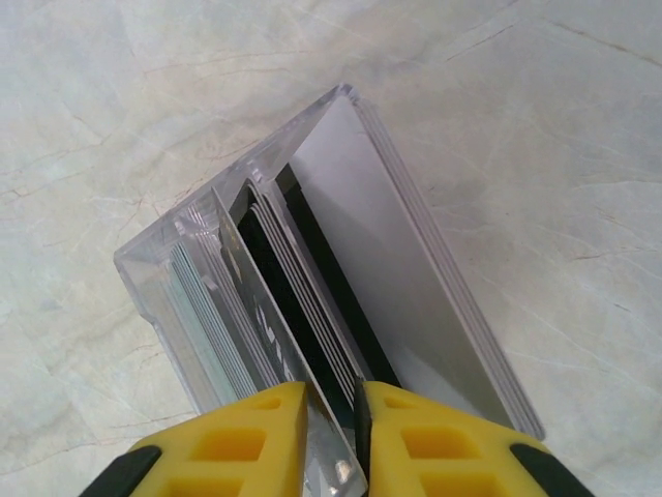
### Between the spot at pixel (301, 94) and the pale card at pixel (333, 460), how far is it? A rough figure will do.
5 inches

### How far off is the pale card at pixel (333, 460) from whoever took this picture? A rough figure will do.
Maybe 4 inches.

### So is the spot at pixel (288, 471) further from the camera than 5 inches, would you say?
No

